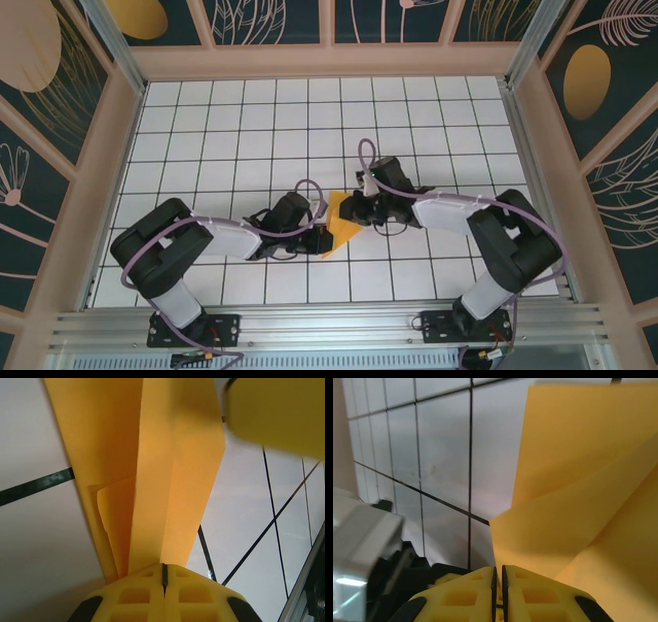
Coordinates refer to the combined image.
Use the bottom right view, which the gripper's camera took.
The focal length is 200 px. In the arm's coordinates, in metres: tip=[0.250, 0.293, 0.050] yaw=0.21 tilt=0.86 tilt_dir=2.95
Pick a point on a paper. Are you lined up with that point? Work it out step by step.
Paper: at (587, 479)
Spot straight below the gripper: (540, 555)
Gap right in the picture ~ 0.023 m
Gap up in the picture ~ 0.043 m
Picture right, in the arm's axes = (cos(yaw), sin(yaw)) = (cos(0.21), sin(0.21)) = (0.978, 0.208)
Picture up, in the arm's axes = (-sin(yaw), cos(yaw)) = (-0.208, 0.978)
Move = gap right * picture right + gap up * picture up = 0.023 * (0.978, 0.208) + 0.043 * (-0.208, 0.978) = (0.014, 0.047) m
New position = tip + move = (0.250, 0.293) + (0.014, 0.047) = (0.264, 0.340) m
Length of the move = sqrt(0.014**2 + 0.047**2) = 0.049 m
Lined up (within 0.02 m)? 0.049 >= 0.02, so no
